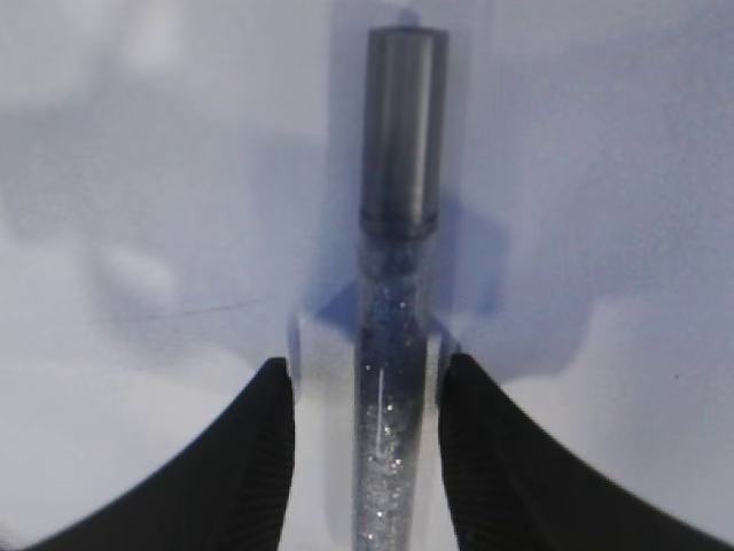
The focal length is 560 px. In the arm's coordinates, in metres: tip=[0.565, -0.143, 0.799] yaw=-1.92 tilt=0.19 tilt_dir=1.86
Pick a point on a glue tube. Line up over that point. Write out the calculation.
Glue tube: pixel (397, 344)
Spot straight below the gripper: (364, 372)
Error right in the image: about 0.007 m
Error up in the image: about 0.013 m
Image right, in the arm's axes = (cos(yaw), sin(yaw)) = (cos(-1.92), sin(-1.92)) = (-0.342, -0.940)
Image up, in the arm's axes = (-sin(yaw), cos(yaw)) = (0.940, -0.342)
Move = error right * image right + error up * image up = 0.007 * (-0.342, -0.940) + 0.013 * (0.940, -0.342) = (0.010, -0.011) m
Target = tip + move = (0.565, -0.143) + (0.010, -0.011) = (0.575, -0.154) m
Distance to move = sqrt(0.010^2 + (-0.011)^2) = 0.015 m
Lined up already (within 0.02 m)? 0.015 < 0.02, so yes
